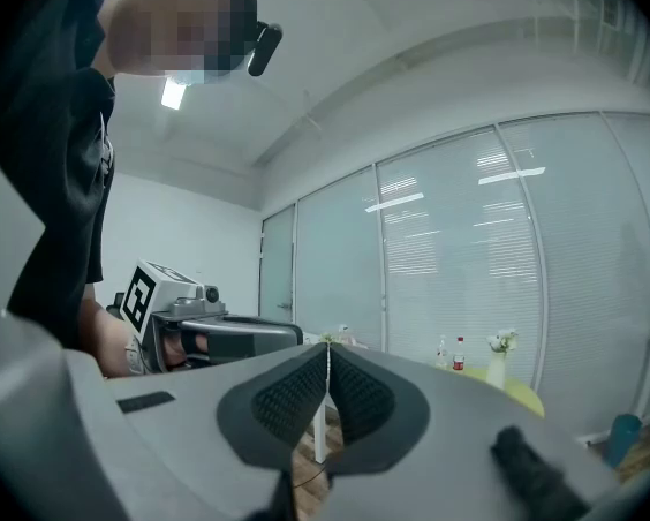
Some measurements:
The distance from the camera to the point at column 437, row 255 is 1.13 m.
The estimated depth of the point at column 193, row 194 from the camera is 2.12 m.
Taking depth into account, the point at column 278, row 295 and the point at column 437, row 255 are 1.93 m apart.
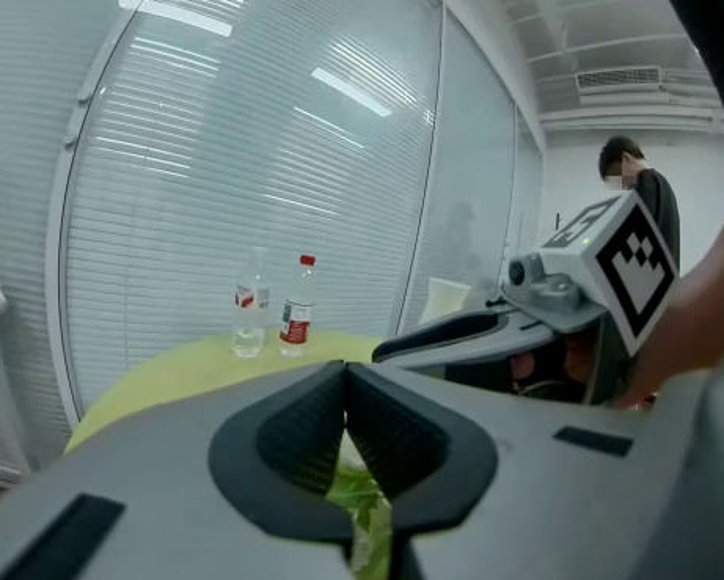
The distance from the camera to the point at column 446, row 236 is 1.13 m.
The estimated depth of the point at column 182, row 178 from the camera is 0.42 m.
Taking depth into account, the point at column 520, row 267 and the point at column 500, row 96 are 1.98 m apart.
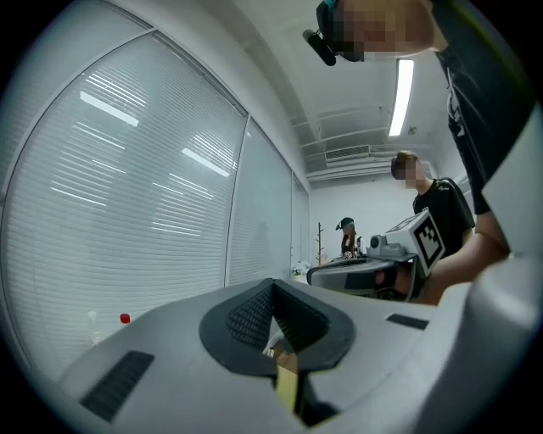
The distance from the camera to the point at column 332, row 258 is 2.57 m.
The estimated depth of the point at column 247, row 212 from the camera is 1.00 m.
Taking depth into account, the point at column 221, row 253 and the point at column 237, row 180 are 0.53 m apart.
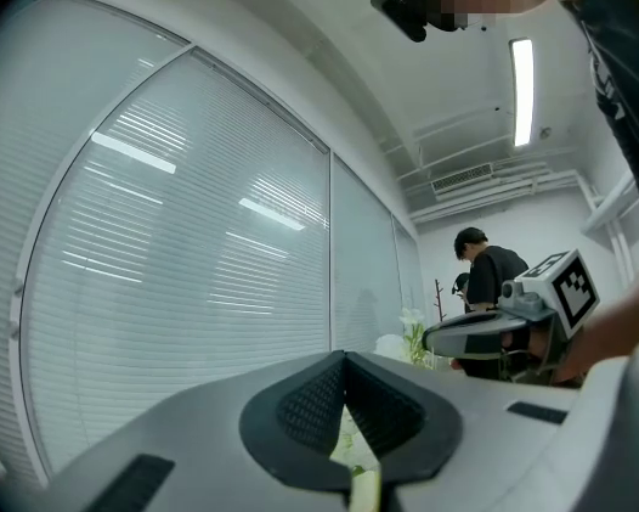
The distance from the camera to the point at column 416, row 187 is 2.82 m.
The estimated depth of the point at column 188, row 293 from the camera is 0.51 m.
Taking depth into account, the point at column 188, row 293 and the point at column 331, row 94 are 2.23 m apart.
